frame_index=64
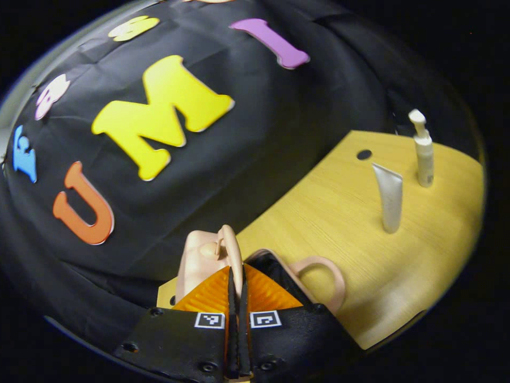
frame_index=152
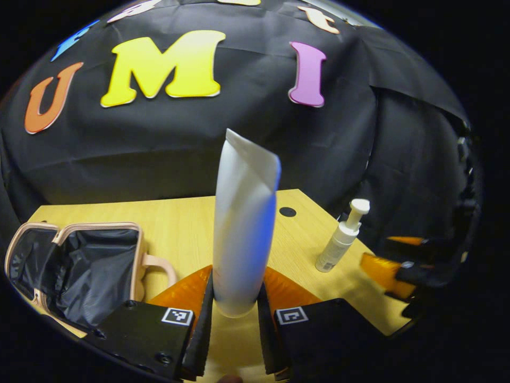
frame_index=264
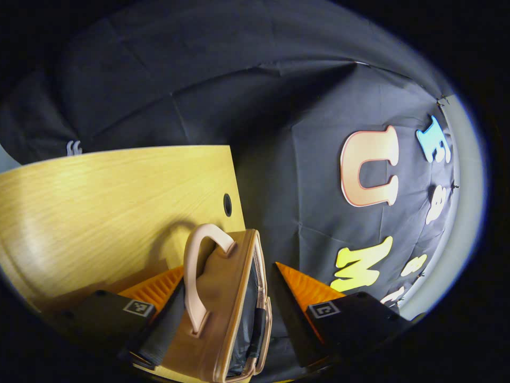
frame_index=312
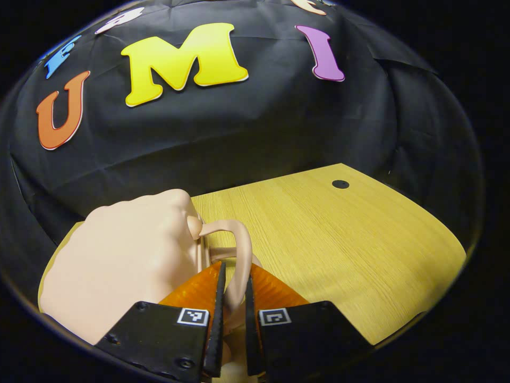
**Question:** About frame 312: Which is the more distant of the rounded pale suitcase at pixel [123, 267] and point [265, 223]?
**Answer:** Point [265, 223]

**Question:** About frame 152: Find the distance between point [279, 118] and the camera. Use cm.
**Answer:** 48.0 cm

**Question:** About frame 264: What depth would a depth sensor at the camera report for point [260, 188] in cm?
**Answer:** 47.3 cm

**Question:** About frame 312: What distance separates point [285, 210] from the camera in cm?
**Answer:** 36.6 cm

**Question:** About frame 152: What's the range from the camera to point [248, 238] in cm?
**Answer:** 7.6 cm

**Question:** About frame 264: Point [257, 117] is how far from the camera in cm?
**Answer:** 40.0 cm

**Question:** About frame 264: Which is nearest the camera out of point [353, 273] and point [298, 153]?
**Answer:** Point [298, 153]

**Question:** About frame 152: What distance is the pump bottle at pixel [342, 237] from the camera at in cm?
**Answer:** 23.7 cm

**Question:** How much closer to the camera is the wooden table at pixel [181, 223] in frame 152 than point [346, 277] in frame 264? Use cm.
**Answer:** 18.5 cm

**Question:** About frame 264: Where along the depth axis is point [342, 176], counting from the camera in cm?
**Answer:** 43.9 cm

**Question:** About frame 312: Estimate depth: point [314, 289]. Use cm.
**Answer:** 18.5 cm

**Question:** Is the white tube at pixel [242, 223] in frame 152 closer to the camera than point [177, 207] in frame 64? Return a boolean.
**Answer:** True

